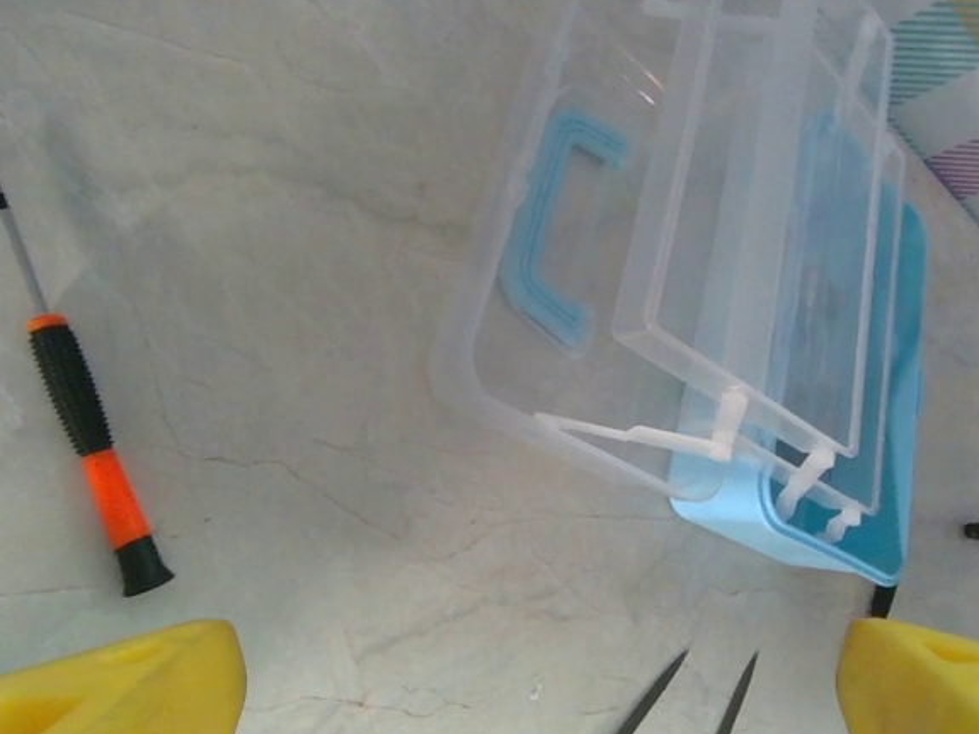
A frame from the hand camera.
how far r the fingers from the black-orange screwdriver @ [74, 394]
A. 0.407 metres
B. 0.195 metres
B
